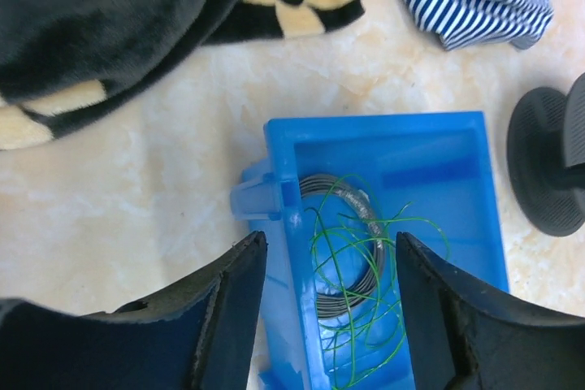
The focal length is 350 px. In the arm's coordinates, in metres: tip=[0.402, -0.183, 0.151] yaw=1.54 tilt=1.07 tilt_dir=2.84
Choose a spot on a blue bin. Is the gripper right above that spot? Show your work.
Blue bin: at (417, 156)
Spot straight below the gripper: (308, 240)
Offset right in the image: about 0.117 m
Offset up in the image: about 0.068 m
Image right, in the arm's axes = (cos(yaw), sin(yaw)) = (cos(1.54), sin(1.54)) = (0.031, 1.000)
Image up, in the arm's axes = (-sin(yaw), cos(yaw)) = (-1.000, 0.031)
Move = offset right * image right + offset up * image up = 0.117 * (0.031, 1.000) + 0.068 * (-1.000, 0.031) = (-0.064, 0.119) m
New position = tip + move = (0.402, -0.183) + (-0.064, 0.119) = (0.338, -0.064) m
Distance to move = sqrt((-0.064)^2 + 0.119^2) = 0.135 m
Lined up (within 0.02 m)? 0.135 >= 0.02, so no
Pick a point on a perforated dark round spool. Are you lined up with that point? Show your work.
Perforated dark round spool: at (548, 203)
Spot straight below the gripper: (308, 240)
Offset right in the image: about 0.377 m
Offset up in the image: about 0.049 m
Image right, in the arm's axes = (cos(yaw), sin(yaw)) = (cos(1.54), sin(1.54)) = (0.031, 1.000)
Image up, in the arm's axes = (-sin(yaw), cos(yaw)) = (-1.000, 0.031)
Move = offset right * image right + offset up * image up = 0.377 * (0.031, 1.000) + 0.049 * (-1.000, 0.031) = (-0.037, 0.379) m
New position = tip + move = (0.402, -0.183) + (-0.037, 0.379) = (0.365, 0.196) m
Distance to move = sqrt((-0.037)^2 + 0.379^2) = 0.381 m
Lined up (within 0.02 m)? 0.381 >= 0.02, so no
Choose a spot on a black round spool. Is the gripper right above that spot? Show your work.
Black round spool: at (584, 126)
Spot straight below the gripper: (308, 240)
Offset right in the image: about 0.345 m
Offset up in the image: about 0.126 m
Image right, in the arm's axes = (cos(yaw), sin(yaw)) = (cos(1.54), sin(1.54)) = (0.031, 1.000)
Image up, in the arm's axes = (-sin(yaw), cos(yaw)) = (-1.000, 0.031)
Move = offset right * image right + offset up * image up = 0.345 * (0.031, 1.000) + 0.126 * (-1.000, 0.031) = (-0.115, 0.349) m
New position = tip + move = (0.402, -0.183) + (-0.115, 0.349) = (0.287, 0.166) m
Distance to move = sqrt((-0.115)^2 + 0.349^2) = 0.367 m
Lined up (within 0.02 m)? 0.367 >= 0.02, so no
